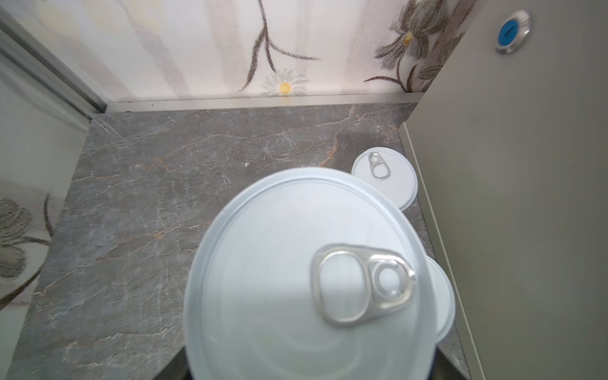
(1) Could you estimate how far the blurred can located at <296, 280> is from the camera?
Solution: Around 6.6 centimeters.
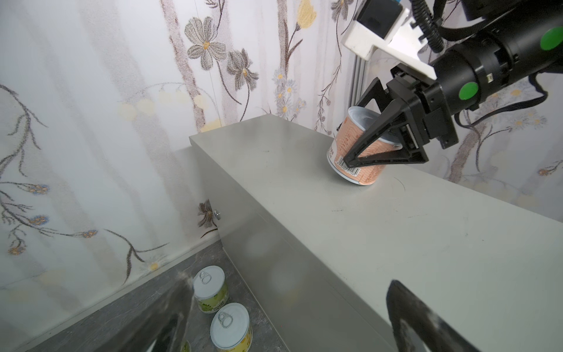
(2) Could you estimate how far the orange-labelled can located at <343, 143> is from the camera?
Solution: Around 24.0 centimeters.
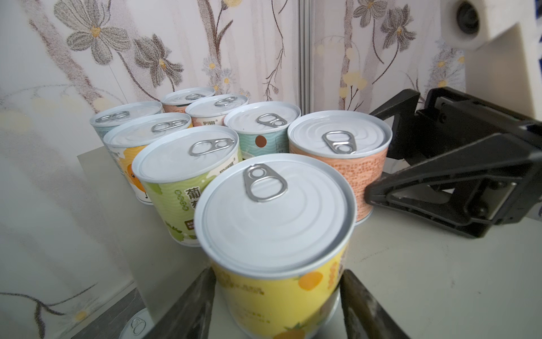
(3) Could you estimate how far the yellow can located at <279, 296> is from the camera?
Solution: Around 6.7 centimeters.
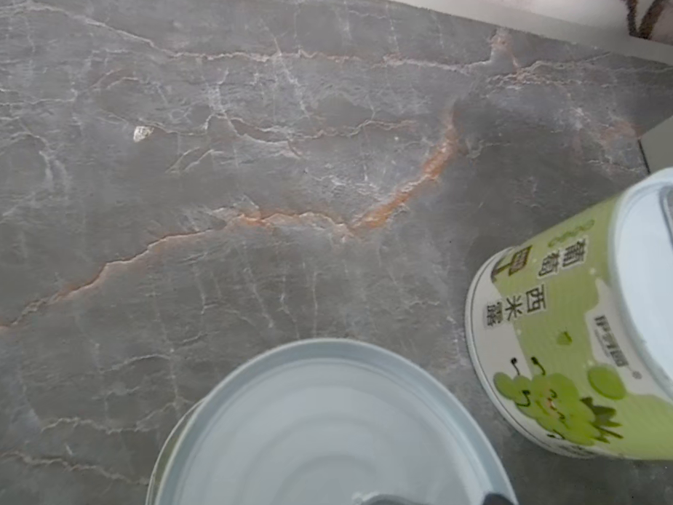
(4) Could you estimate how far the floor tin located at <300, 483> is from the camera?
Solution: Around 9.8 centimeters.
